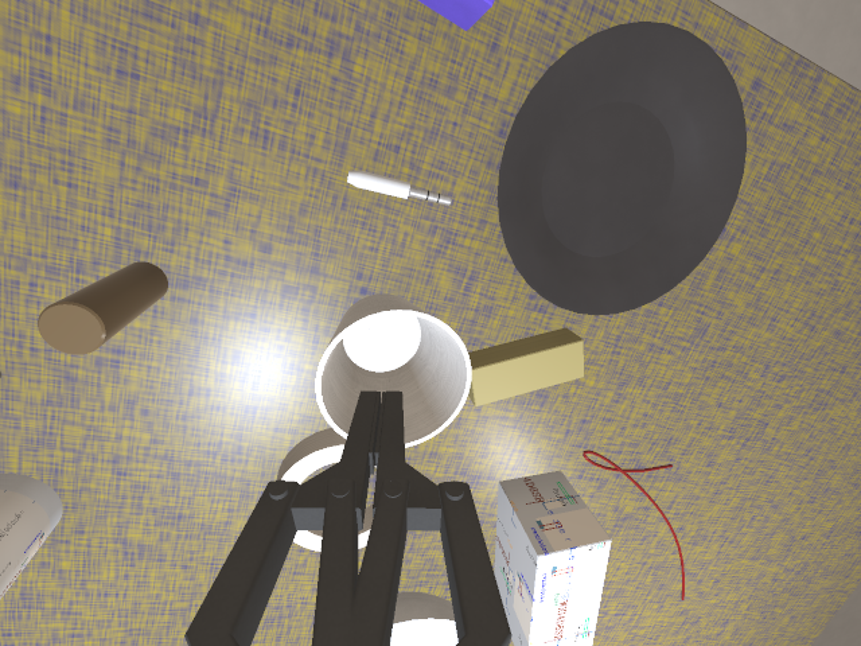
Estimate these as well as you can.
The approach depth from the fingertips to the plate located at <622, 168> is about 20.9 centimetres.
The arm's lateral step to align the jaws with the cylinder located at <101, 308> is 13.5 centimetres left.
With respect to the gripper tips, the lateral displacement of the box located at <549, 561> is 10.7 centimetres right.
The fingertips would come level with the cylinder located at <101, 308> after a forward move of 6.5 centimetres.
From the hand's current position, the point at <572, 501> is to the right.
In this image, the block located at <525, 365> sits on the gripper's right.
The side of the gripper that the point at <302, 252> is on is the left.
